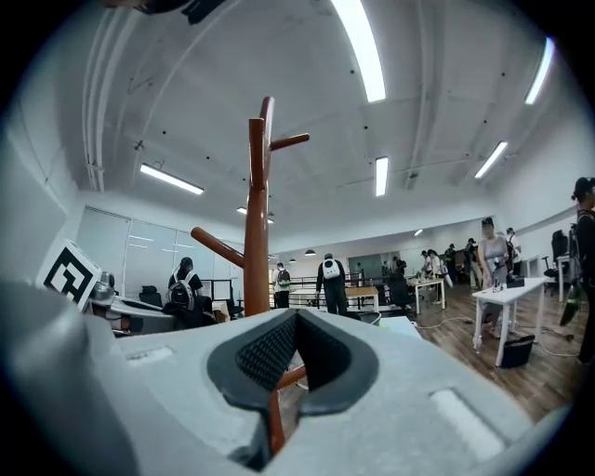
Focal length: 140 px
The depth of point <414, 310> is 2.75 m.
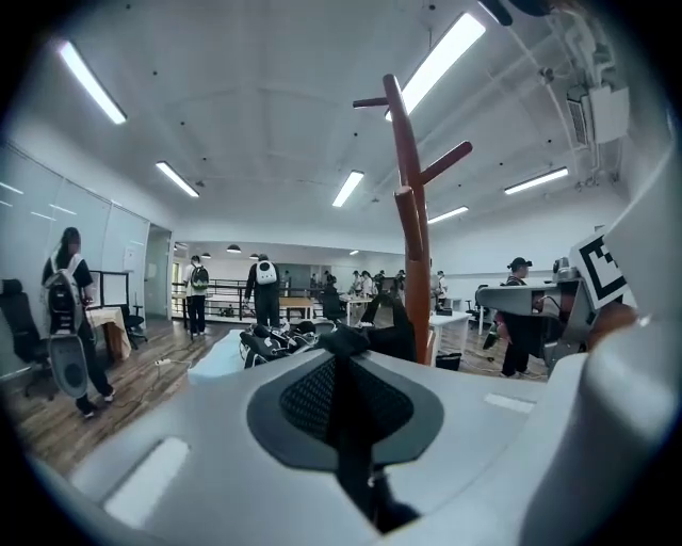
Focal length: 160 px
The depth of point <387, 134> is 2.15 m.
